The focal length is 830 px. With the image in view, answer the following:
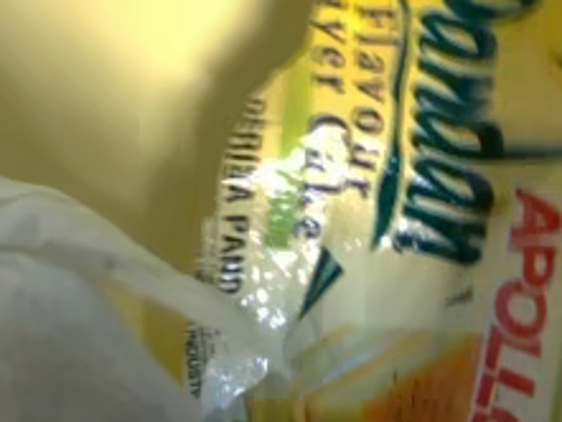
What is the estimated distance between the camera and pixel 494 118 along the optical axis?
0.11 meters

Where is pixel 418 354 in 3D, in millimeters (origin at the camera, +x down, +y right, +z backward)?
(18, 17, -109)

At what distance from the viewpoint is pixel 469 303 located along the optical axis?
0.11m

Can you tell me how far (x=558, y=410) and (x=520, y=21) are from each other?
0.163ft

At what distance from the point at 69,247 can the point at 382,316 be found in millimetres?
41

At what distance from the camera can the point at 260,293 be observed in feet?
0.36

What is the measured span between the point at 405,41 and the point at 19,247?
0.06 m

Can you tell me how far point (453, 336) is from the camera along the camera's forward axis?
10.8 centimetres

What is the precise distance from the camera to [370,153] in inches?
4.50

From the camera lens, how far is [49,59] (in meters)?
0.11

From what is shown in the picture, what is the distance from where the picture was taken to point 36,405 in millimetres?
96

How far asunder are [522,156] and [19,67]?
67 mm

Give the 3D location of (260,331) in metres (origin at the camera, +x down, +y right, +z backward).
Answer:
(0.016, -0.003, -0.109)

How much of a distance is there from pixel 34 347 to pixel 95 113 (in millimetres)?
36

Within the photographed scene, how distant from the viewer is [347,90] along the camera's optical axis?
11.6 centimetres

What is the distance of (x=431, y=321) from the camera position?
4.32 inches

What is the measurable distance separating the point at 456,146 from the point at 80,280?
0.05 m

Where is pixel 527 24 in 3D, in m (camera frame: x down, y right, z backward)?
(-0.024, 0.031, -0.115)
